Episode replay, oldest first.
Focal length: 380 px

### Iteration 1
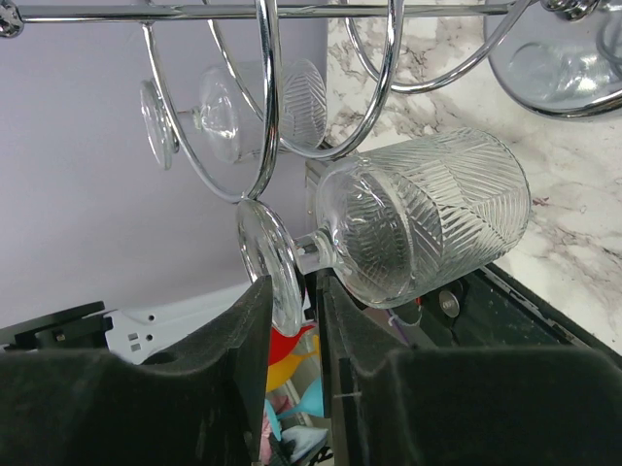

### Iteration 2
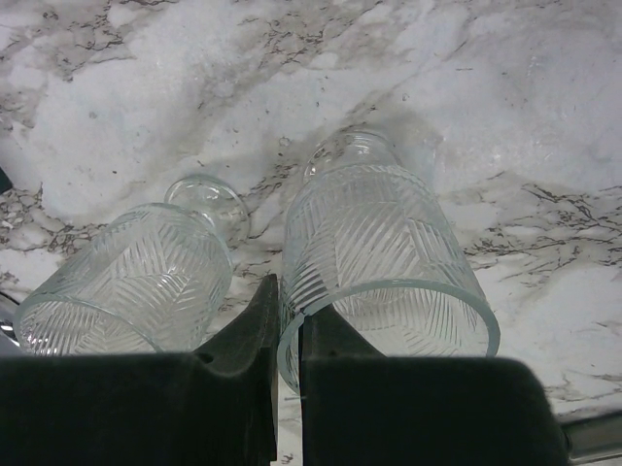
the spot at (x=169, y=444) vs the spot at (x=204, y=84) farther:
the spot at (x=204, y=84)
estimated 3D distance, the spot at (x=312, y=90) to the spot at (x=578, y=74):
121 millimetres
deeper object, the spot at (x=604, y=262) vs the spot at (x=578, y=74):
the spot at (x=604, y=262)
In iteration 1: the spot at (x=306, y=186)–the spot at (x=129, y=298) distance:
376 millimetres
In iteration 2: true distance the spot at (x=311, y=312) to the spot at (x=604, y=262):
198 millimetres
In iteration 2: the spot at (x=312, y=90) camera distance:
191 millimetres
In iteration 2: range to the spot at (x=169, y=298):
151 millimetres
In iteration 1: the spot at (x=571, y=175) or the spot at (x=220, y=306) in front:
the spot at (x=571, y=175)
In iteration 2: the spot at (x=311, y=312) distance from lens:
106 millimetres
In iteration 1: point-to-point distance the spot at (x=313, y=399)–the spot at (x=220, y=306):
416 millimetres
